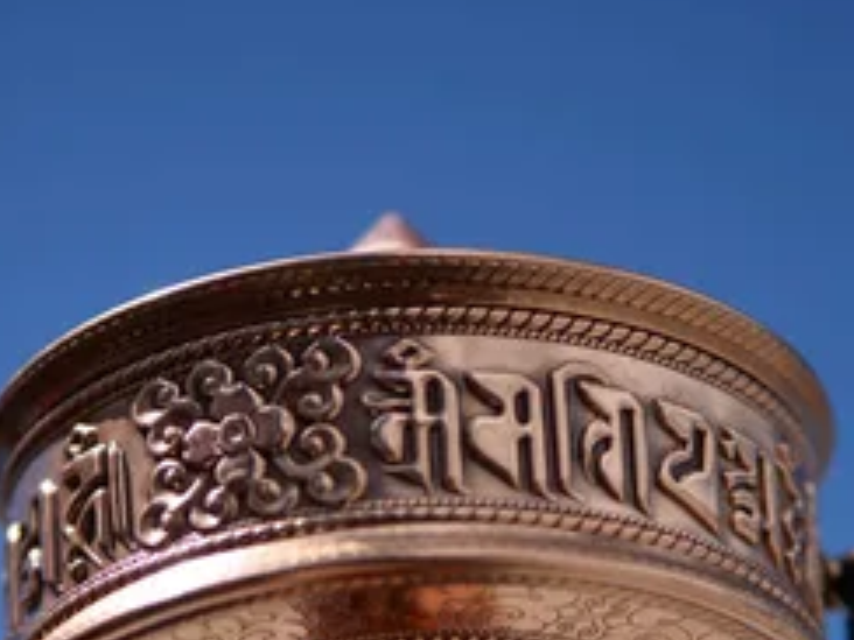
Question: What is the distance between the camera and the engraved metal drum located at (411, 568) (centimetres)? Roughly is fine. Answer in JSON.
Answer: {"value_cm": 40}

